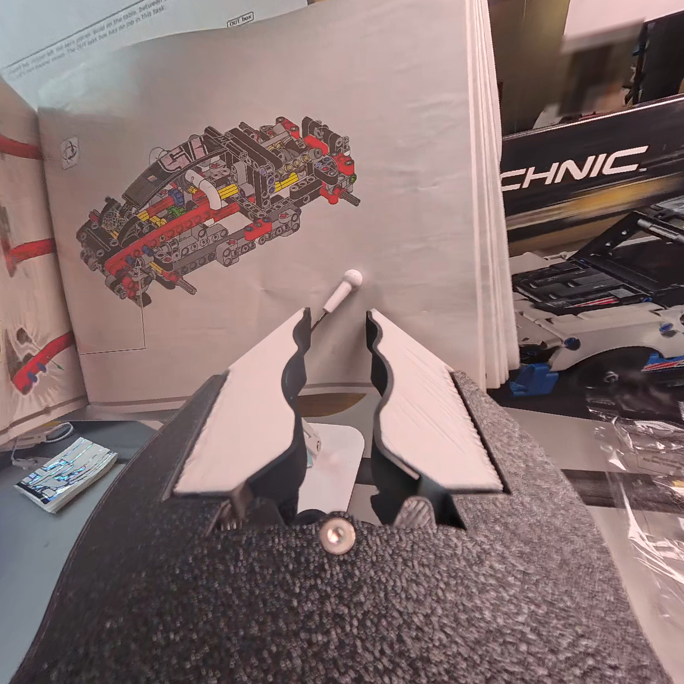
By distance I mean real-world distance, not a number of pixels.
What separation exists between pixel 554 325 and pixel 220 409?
0.289 meters

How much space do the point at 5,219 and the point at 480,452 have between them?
0.880ft

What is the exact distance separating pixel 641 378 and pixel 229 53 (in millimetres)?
379

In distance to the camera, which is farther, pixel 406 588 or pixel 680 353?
pixel 680 353

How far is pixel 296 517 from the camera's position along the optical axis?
0.263 m

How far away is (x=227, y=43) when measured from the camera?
15.7 centimetres

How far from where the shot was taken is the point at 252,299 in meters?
0.161

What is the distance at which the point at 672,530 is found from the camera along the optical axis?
20.6 cm

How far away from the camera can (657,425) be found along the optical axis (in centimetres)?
26.5

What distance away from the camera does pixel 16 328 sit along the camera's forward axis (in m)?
0.171

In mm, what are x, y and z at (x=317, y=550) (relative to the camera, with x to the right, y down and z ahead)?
(-4, 35, 50)

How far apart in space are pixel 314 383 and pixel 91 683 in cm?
12.4

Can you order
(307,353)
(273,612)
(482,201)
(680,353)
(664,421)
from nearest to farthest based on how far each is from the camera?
(273,612), (482,201), (307,353), (680,353), (664,421)

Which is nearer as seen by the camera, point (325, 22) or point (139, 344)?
point (325, 22)

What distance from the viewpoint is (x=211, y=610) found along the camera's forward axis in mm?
43

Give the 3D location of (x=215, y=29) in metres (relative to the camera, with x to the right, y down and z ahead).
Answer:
(-0.067, -0.163, 0.157)

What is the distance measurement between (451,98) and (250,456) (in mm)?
165

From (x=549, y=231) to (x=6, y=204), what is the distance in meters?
0.359

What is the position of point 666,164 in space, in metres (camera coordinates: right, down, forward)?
(0.200, -0.109, 0.188)

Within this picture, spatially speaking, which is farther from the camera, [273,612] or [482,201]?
[482,201]

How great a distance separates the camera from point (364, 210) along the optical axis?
0.146 meters

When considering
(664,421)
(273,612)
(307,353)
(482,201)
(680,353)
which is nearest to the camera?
(273,612)

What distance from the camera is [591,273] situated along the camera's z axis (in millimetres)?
233
